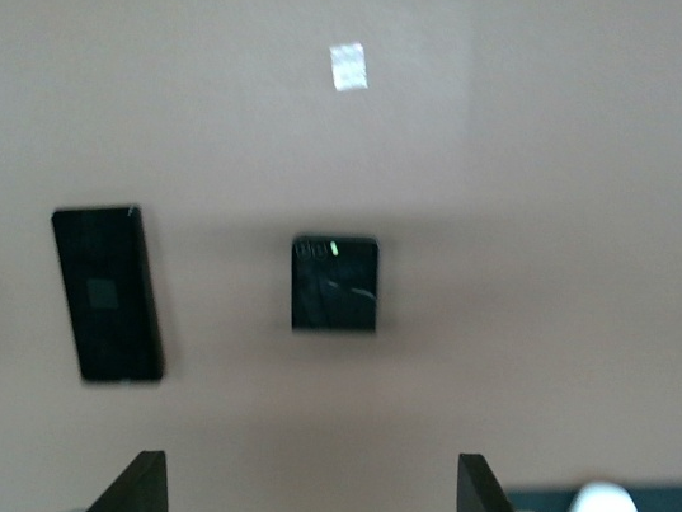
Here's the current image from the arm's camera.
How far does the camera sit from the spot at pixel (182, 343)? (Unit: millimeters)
The spot at pixel (182, 343) sits about 435 mm away.
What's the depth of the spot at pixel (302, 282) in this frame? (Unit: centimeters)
That's 40.4 cm.
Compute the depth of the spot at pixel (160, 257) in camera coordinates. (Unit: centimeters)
About 41.7 cm.
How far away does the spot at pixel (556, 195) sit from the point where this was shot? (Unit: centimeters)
Somewhere near 39.7 cm.
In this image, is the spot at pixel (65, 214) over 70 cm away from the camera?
No
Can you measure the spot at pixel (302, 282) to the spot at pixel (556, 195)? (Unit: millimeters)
My estimate is 218 mm.
